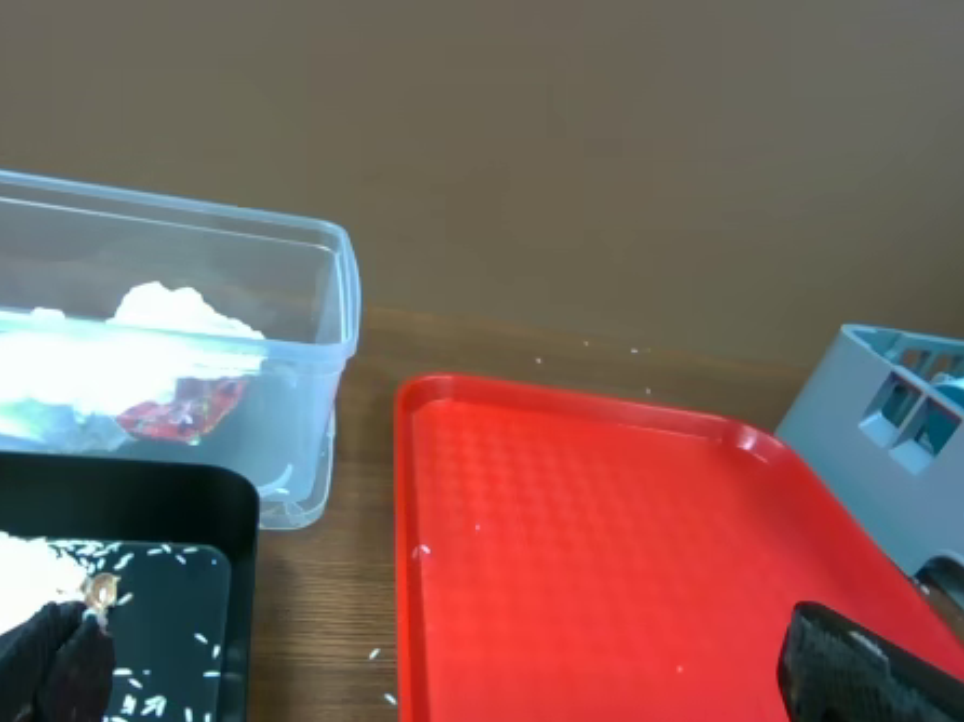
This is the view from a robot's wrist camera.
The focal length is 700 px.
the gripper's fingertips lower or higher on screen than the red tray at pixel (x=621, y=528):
lower
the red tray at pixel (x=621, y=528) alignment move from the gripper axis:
right by 10.3 cm, down by 18.1 cm
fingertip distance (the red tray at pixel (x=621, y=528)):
33.6 cm
